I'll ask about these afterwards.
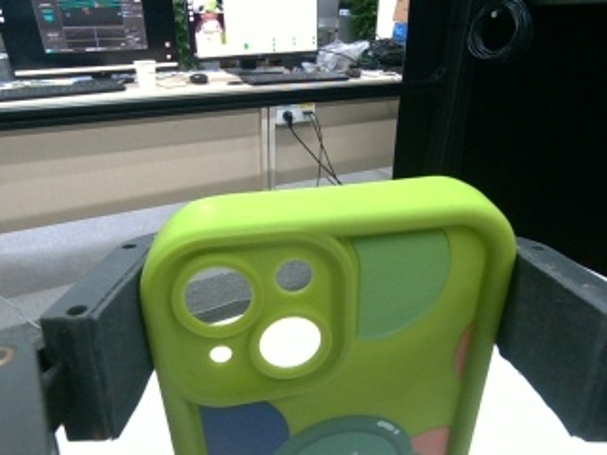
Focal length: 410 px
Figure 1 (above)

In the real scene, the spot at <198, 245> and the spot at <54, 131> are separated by 153.2 centimetres, point to point.
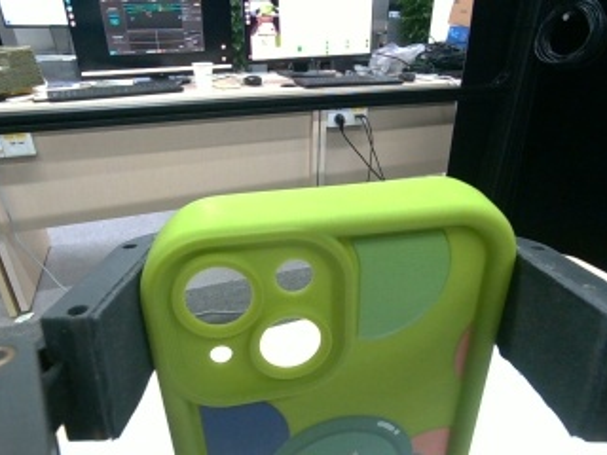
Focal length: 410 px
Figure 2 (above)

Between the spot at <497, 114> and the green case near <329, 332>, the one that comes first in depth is the green case near <329, 332>.
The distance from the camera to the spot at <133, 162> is 147.4 centimetres.
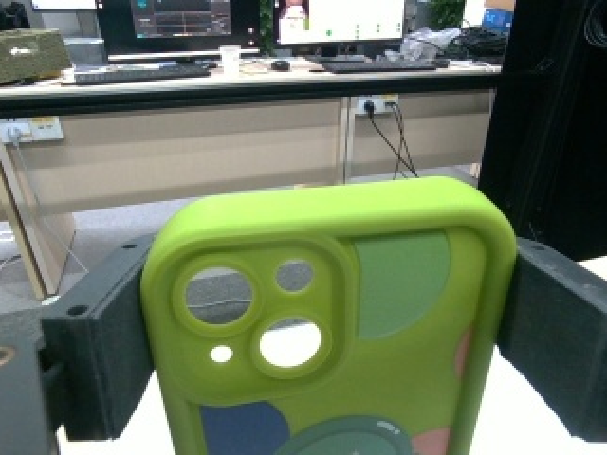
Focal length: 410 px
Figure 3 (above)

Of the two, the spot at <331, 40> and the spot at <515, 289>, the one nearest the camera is the spot at <515, 289>.
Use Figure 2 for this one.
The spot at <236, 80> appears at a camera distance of 167.6 centimetres.
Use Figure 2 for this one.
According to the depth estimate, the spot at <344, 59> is 191.5 centimetres from the camera.
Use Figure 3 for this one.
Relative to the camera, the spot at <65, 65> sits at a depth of 142.9 centimetres.
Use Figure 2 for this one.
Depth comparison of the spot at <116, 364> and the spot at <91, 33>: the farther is the spot at <91, 33>.
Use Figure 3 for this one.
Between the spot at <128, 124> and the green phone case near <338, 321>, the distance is 149.7 centimetres.
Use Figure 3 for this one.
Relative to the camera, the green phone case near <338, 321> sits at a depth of 7.9 centimetres.
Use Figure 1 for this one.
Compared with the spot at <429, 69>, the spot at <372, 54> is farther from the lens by 64.3 centimetres.
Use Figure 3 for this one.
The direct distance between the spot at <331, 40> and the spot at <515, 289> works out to 189.5 centimetres.
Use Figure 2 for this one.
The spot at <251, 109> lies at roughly 103.4 centimetres from the camera.
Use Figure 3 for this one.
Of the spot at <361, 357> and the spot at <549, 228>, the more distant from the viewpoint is the spot at <549, 228>.
